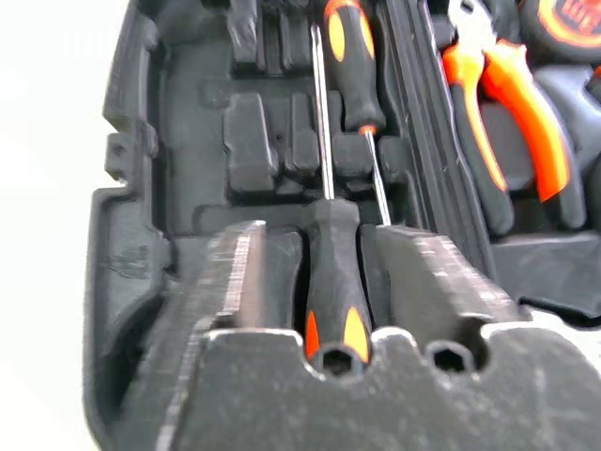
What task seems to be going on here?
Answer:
The gripper seems to be picking up a screwdriver from, or placing it into, a tool case.
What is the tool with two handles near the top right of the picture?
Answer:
a pair of pliers
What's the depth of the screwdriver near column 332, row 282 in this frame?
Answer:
14.2 centimetres
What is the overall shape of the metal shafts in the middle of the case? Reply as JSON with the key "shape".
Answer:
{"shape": "long, thin and straight"}
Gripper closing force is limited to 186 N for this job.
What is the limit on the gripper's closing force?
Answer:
186 N
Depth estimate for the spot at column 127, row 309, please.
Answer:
13.7 centimetres
